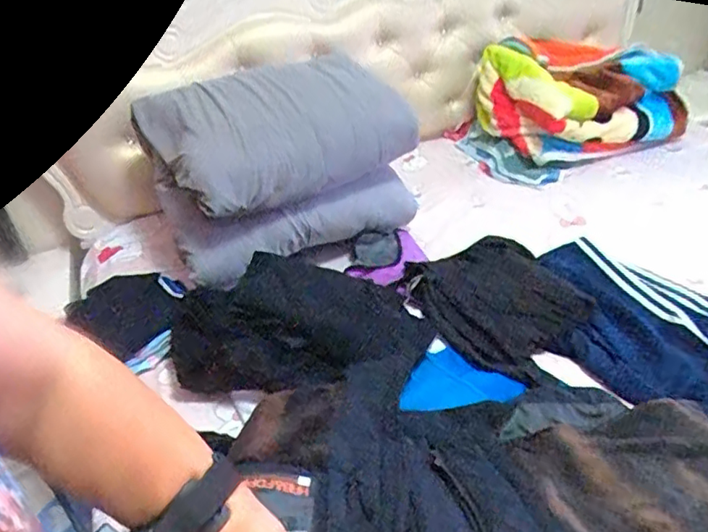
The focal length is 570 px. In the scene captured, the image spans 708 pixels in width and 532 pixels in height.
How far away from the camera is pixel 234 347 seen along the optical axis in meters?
0.941

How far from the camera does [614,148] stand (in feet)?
4.959

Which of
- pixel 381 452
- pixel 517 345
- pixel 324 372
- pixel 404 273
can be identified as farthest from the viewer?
pixel 404 273

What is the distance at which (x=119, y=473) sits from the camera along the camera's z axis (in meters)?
0.358

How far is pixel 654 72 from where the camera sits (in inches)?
56.72

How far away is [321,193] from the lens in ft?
3.838

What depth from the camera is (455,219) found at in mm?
1524

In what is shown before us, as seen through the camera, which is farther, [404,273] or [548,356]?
[404,273]

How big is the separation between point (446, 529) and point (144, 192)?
115.5cm

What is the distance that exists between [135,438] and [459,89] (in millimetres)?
1590

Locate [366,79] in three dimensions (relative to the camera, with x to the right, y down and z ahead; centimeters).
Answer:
(2.7, -40.3, 123.8)

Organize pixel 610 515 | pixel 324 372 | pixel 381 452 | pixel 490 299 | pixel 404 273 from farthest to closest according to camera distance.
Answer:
1. pixel 404 273
2. pixel 490 299
3. pixel 324 372
4. pixel 381 452
5. pixel 610 515

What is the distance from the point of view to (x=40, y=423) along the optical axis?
1.135 ft

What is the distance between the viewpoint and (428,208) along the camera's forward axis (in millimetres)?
1641

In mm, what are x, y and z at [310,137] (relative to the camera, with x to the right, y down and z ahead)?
(-87, -254, 1134)

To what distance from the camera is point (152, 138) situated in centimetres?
117.5

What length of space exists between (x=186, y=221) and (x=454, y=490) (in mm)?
753

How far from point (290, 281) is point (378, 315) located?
0.177 m

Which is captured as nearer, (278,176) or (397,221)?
(278,176)

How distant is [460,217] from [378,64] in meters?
0.601

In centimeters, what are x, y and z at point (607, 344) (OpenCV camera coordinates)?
(41.0, 12.6, 92.3)

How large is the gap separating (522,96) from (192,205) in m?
0.927

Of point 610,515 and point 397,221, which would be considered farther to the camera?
point 397,221
